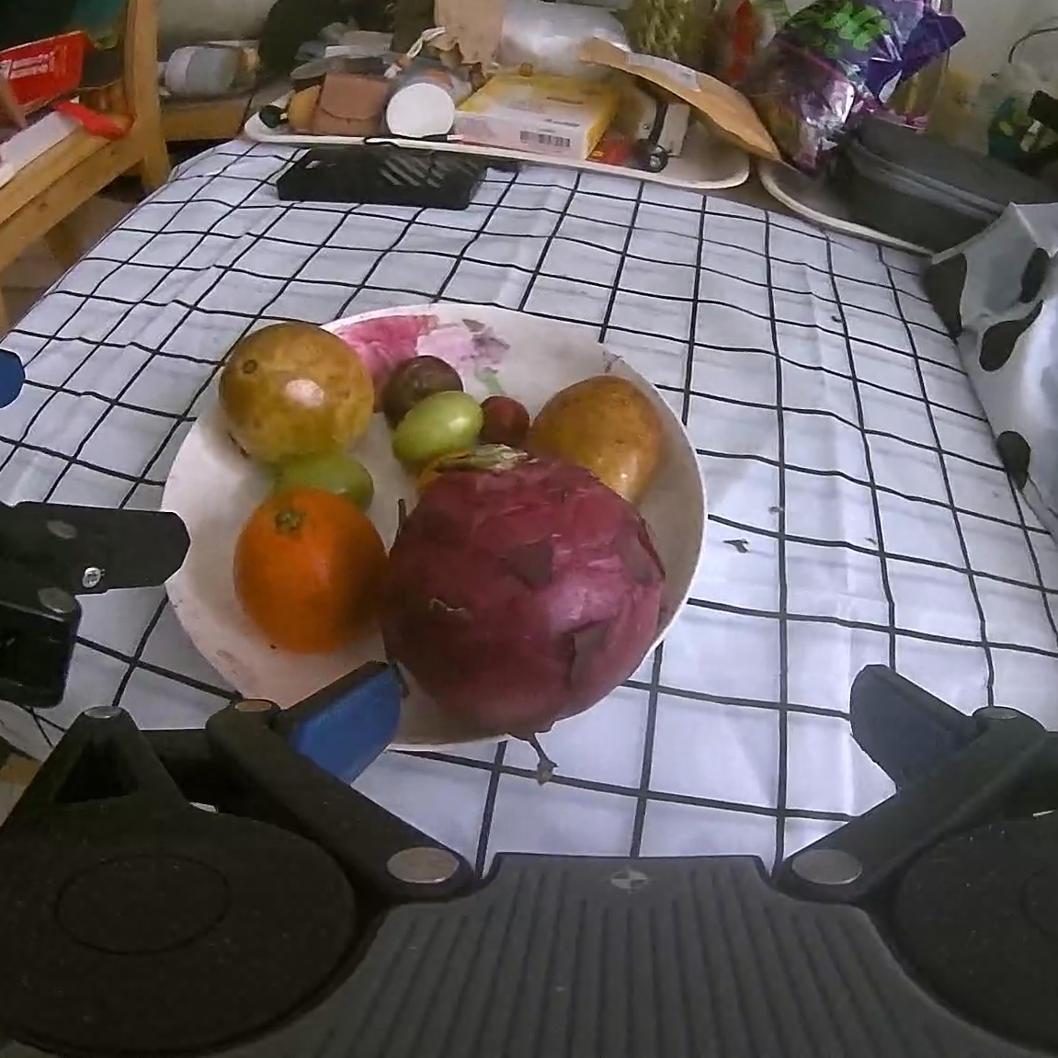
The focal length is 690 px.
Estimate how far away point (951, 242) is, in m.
0.438
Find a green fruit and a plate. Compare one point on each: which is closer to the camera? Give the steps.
Green fruit: at (444, 421), depth ≈ 25.4 cm
Plate: at (500, 350), depth ≈ 30.1 cm
Comparison: 25.4 < 30.1
Closer: green fruit
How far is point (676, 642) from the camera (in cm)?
24.3
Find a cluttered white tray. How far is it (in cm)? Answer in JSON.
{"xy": [710, 164], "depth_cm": 50.5}
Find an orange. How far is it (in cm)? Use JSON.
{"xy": [312, 558], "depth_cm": 18.4}
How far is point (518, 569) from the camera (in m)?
0.156
